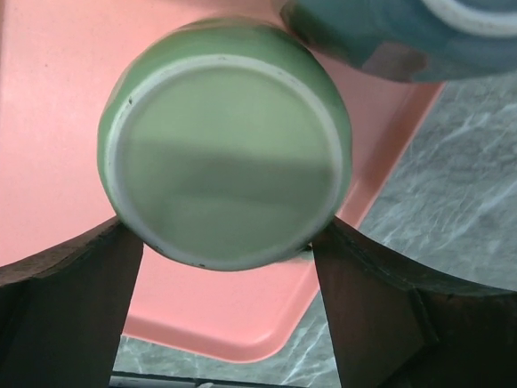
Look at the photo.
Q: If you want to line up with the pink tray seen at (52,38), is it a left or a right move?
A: Left!
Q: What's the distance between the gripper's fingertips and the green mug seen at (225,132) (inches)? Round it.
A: It's 2 inches.
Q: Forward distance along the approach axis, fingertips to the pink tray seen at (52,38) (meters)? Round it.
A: 0.08 meters forward.
